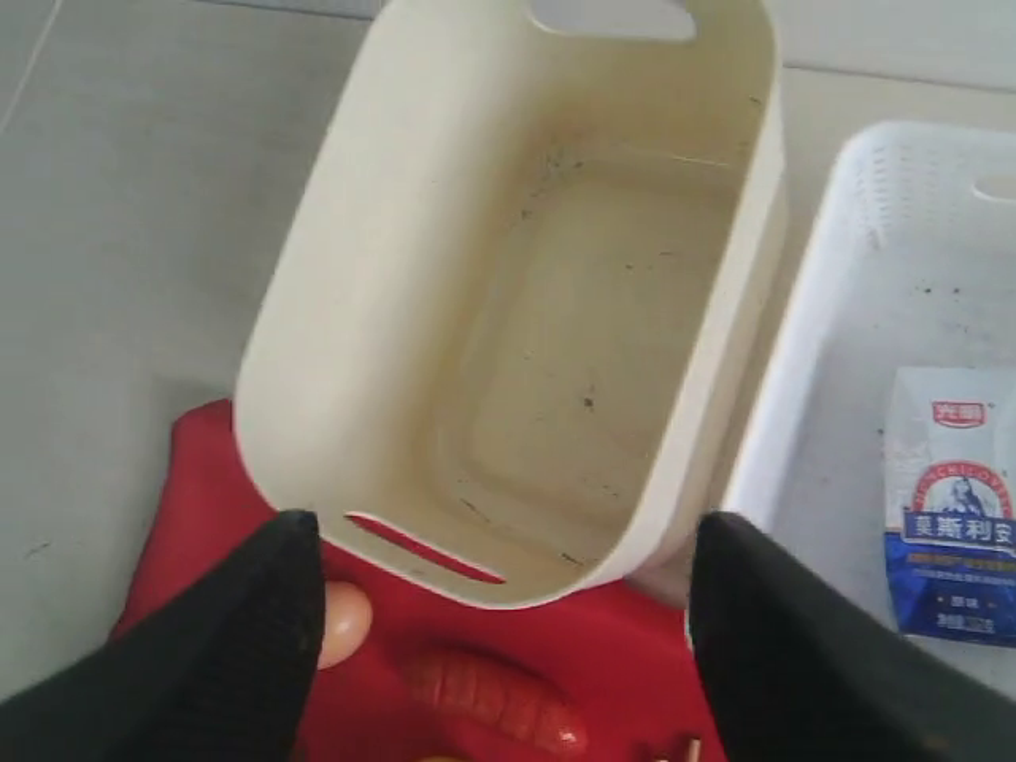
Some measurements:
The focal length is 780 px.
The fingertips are 27 cm off the tabletop.
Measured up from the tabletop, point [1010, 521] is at 5 cm.
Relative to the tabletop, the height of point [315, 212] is 13 cm.
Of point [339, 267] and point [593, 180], point [593, 180] is lower.
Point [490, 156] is 3 cm above the tabletop.
